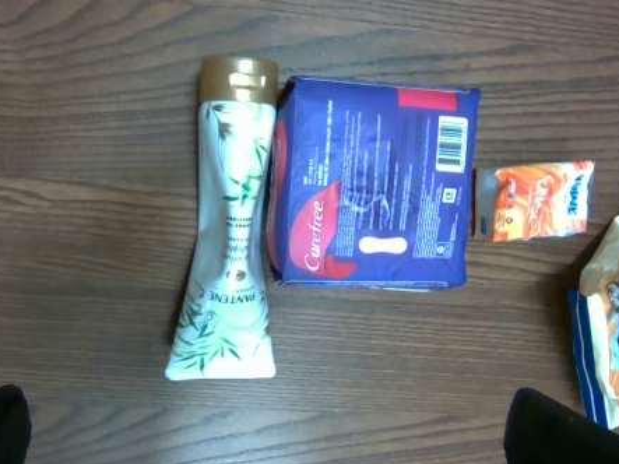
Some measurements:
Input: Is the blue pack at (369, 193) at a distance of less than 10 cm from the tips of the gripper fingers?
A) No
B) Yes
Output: A
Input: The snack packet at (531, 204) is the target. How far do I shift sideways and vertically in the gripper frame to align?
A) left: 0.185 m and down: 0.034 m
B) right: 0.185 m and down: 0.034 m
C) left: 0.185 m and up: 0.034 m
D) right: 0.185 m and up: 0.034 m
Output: B
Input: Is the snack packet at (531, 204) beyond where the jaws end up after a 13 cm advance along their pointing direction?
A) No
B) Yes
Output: B
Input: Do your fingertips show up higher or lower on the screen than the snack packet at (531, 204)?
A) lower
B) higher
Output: A
